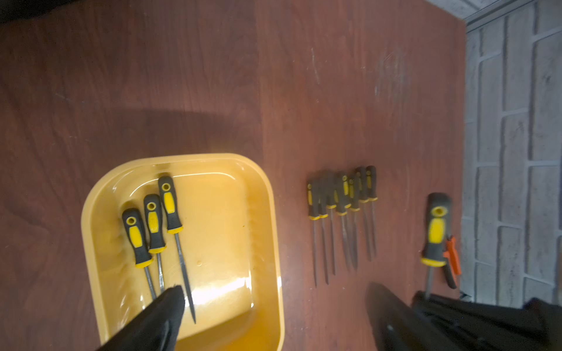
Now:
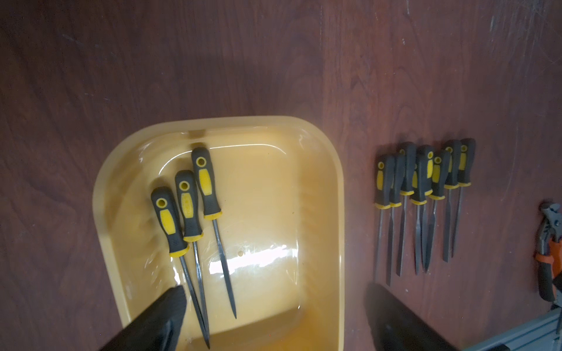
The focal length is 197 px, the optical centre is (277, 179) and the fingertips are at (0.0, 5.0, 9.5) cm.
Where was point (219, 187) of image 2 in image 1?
[180, 207]
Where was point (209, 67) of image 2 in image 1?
[174, 117]
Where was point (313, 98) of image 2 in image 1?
[255, 138]
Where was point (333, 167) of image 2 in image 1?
[265, 187]
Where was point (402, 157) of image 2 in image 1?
[324, 180]
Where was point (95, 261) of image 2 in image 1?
[63, 278]
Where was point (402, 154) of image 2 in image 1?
[324, 178]
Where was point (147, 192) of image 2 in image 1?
[118, 213]
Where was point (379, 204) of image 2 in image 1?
[311, 216]
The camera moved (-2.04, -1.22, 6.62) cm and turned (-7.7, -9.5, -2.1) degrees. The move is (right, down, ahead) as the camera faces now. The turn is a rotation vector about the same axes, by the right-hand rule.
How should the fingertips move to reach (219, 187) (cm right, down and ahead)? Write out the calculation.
Same point in image 1: (180, 207)
Lens distortion: small, but non-square pixels can throw off triangulation
Depth ≈ 19.2 cm
Right of the camera = (x - centre x) · depth / focal length = (219 - 277) · 19.2 / 197 = -5.7 cm
Down from the camera = (y - centre y) · depth / focal length = (187 - 179) · 19.2 / 197 = 0.8 cm
Offset = (right, down, depth) - fingertips = (-5.7, 0.8, 19.2) - (0.0, 5.0, 9.5) = (-5.7, -4.2, 9.7) cm
Would closing now pinch that exact spot? no
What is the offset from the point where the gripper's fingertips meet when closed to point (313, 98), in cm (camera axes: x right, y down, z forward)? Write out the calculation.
Same point in image 1: (255, 138)
Lens distortion: small
Corrected for the turn = (255, 138) rotated by (7.7, 9.5, 2.1) degrees = (290, 109)
Shift in x = 290 - 313 = -23 px
Pixels from centre = 290 - 277 = 13 px
Depth = (focal length · move right - pixels from centre · move ahead) / shift = (197 · (-2.04) - 13 · 6.62) / (-23) = (-401.88 - 86.06) / (-23) = -487.94 / (-23) = 21.2 cm
Right of the camera ≈ 3.9 cm
Down from the camera ≈ -8.2 cm
Offset = (right, down, depth) - fingertips = (3.9, -8.2, 21.2) - (0.0, 5.0, 9.5) = (3.9, -13.2, 11.7) cm
Would closing now pinch that exact spot? no
